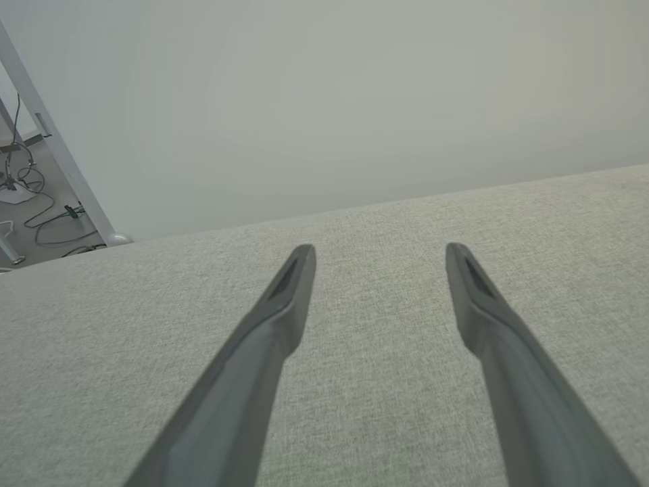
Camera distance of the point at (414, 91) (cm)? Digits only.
46.6
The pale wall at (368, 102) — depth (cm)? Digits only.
47.8
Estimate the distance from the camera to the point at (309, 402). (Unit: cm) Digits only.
16.1
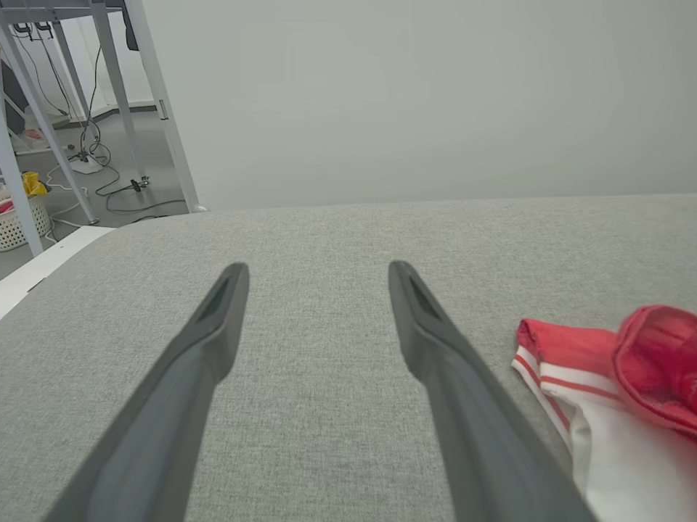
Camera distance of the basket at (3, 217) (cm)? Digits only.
100.9
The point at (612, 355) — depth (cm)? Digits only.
20.2
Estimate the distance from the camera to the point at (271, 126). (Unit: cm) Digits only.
60.5
